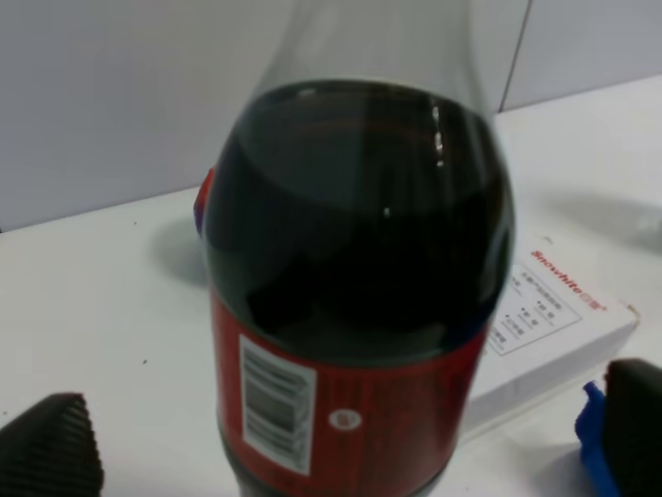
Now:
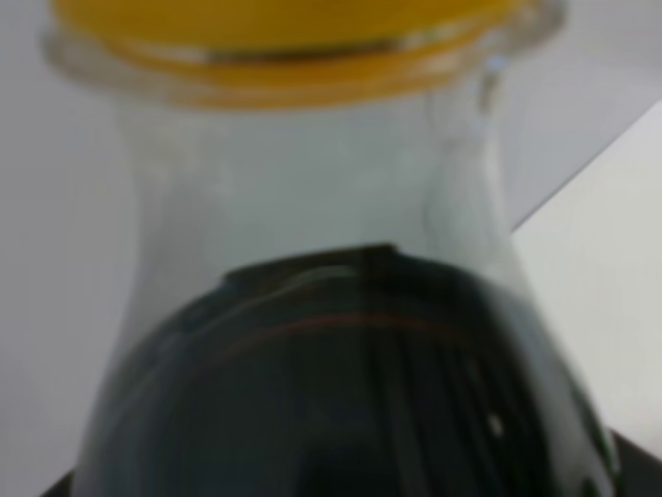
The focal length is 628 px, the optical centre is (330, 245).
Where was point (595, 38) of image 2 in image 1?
out of view
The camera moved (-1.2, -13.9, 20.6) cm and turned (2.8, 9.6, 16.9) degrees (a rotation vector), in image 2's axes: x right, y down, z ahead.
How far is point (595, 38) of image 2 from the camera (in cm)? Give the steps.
Same point in image 1: out of view, so can't triangulate
Depth by eye: about 42.4 cm
